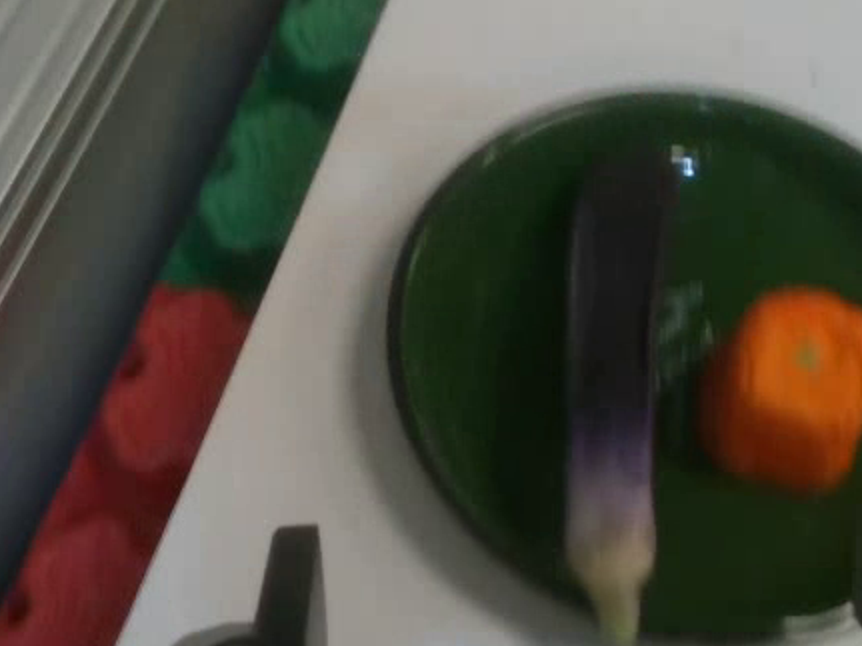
If you listed the objects in the order a Hebrew reader scans a line, which comes first, the eggplant or the orange toy fruit at column 793, row 385? Answer: The orange toy fruit
On a mirror-reversed display of this view, which side of the eggplant would the orange toy fruit at column 793, row 385 show up on, left or right? Answer: Left
